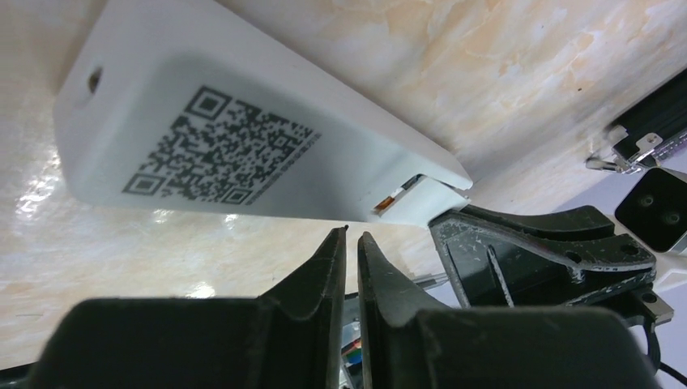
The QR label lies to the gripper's left.
